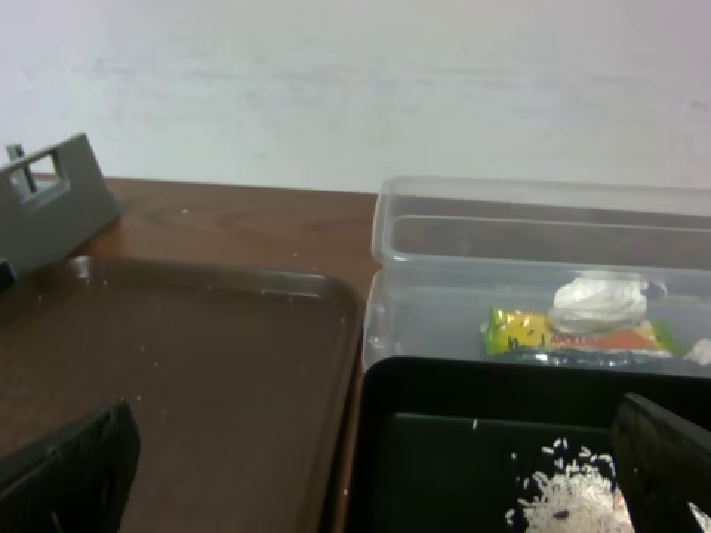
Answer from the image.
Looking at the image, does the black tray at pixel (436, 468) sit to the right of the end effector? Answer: Yes.
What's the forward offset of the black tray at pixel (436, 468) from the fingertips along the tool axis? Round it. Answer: 13cm.
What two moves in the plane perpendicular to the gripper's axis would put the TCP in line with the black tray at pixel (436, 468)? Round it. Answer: Right 4cm, down 15cm.
